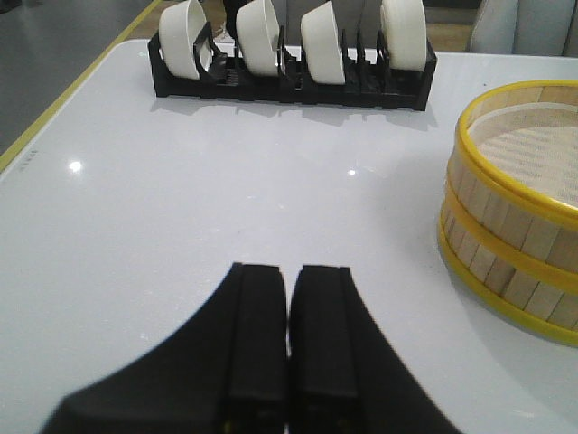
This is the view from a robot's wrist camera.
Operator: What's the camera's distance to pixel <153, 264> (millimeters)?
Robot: Around 417 millimeters
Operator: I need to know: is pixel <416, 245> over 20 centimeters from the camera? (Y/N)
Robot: Y
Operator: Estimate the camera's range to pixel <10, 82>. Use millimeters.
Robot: Around 2271 millimeters
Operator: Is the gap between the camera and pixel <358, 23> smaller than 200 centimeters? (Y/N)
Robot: Y
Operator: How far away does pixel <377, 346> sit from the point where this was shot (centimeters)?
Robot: Around 8.7 centimeters
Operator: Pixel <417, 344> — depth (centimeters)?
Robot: Around 36.0 centimeters
